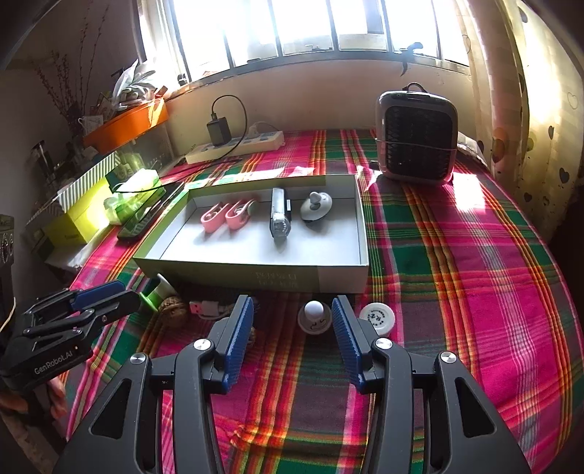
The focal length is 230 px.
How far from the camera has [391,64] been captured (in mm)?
369

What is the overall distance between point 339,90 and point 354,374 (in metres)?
0.58

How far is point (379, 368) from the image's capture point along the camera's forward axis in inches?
2.69

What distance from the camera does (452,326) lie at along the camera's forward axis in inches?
5.37

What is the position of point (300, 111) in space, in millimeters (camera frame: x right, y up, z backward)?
(26, 346, -511)

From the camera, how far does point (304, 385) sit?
0.13 meters

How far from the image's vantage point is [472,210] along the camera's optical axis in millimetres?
227

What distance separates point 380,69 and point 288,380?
617mm

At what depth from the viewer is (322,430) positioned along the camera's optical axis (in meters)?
0.11

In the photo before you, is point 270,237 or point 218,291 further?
point 270,237

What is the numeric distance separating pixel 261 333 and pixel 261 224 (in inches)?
5.41

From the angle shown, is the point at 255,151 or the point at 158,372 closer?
the point at 158,372

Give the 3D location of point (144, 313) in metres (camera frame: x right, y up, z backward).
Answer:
(-0.158, -0.074, -0.199)

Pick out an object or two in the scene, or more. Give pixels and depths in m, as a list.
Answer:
- small heater (416, 142): 0.238 m
- plaid-covered counter (474, 291): 0.151 m
- white round cap (377, 319): 0.142 m
- disc (314, 315): 0.144 m

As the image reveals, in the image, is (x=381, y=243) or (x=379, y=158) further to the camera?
(x=379, y=158)

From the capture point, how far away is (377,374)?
66 millimetres

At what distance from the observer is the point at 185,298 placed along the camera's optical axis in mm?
205

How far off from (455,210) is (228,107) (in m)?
0.59
